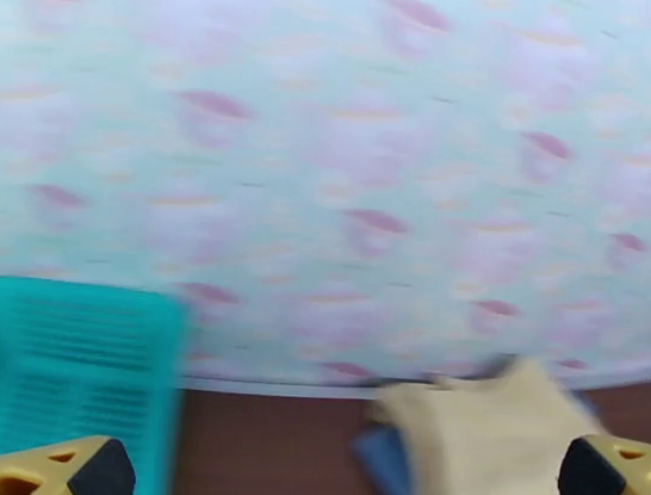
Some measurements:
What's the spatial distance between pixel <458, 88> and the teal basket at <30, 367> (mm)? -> 535
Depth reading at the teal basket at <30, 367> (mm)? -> 483
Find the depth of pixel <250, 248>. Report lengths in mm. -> 474
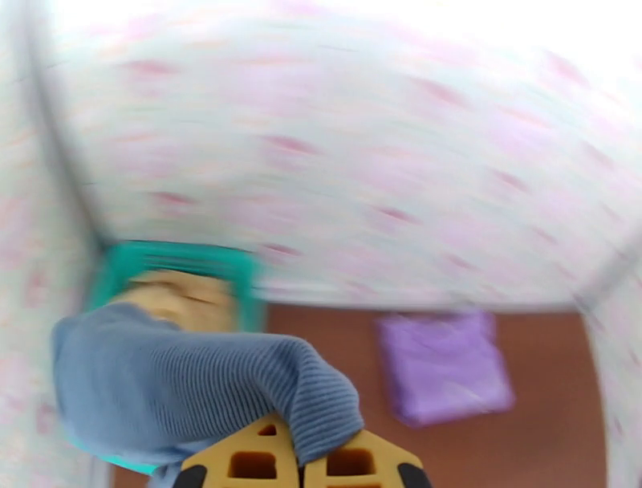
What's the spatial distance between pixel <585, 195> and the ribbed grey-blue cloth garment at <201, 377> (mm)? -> 633
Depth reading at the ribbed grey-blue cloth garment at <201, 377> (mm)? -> 95
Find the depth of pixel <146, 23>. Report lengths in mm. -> 232
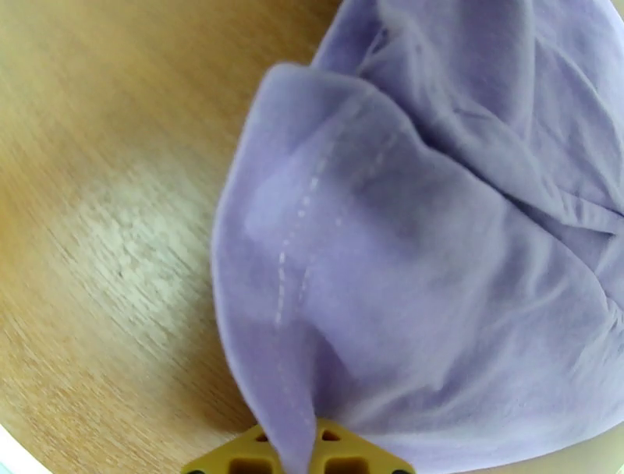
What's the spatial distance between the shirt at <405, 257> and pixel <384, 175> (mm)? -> 22
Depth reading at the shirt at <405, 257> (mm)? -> 81
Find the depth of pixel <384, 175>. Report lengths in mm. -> 76
